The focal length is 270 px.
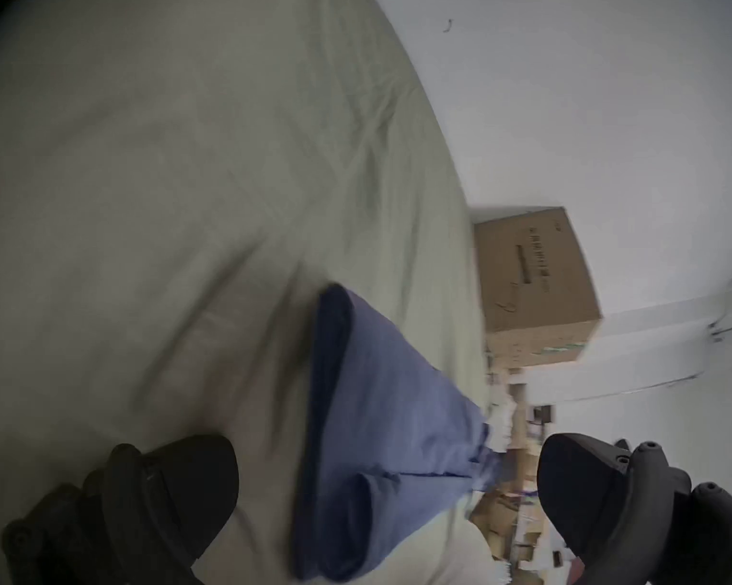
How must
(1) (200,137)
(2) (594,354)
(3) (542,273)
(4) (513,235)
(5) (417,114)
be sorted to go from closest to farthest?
(1) (200,137) < (5) (417,114) < (3) (542,273) < (4) (513,235) < (2) (594,354)

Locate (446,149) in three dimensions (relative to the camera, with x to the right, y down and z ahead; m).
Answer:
(0.277, -0.514, 0.861)

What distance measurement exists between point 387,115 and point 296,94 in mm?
210

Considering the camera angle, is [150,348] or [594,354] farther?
[594,354]

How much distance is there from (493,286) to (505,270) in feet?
0.316

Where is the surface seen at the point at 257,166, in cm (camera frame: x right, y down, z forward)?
(-5.3, -6.1, 11.7)

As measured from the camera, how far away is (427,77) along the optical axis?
2.359 ft

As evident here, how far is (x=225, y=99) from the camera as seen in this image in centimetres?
9.9

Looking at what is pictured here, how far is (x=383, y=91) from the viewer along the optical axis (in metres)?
0.318

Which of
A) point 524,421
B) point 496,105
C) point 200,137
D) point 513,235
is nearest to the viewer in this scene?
point 200,137

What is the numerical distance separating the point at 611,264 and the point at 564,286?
0.892m

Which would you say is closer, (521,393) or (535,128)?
(535,128)

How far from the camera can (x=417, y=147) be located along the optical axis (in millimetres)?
430

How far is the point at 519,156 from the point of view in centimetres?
90.9

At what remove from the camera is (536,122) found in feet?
2.498

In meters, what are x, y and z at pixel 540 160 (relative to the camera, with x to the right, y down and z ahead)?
(0.707, -0.565, 0.894)

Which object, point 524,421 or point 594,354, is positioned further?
point 594,354

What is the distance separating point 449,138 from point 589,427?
3560 millimetres

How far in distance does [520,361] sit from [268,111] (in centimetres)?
142.5

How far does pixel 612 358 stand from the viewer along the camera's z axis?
246.6 cm

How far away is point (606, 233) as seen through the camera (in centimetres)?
109.8

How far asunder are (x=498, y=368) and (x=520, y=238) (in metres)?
0.686

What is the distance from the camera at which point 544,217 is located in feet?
3.590
